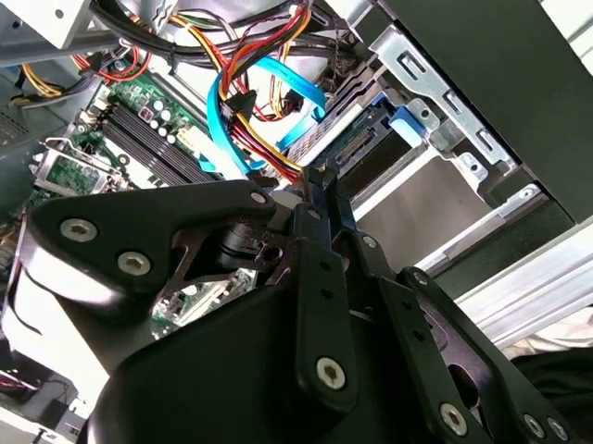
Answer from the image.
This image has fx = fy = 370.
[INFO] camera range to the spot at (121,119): 31.2 cm
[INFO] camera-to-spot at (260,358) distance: 6.9 cm
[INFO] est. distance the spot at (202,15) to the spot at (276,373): 27.7 cm
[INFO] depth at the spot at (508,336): 42.2 cm
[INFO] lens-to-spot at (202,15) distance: 26.8 cm
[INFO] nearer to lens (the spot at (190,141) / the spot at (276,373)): the spot at (276,373)
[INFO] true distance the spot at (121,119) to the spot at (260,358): 30.3 cm
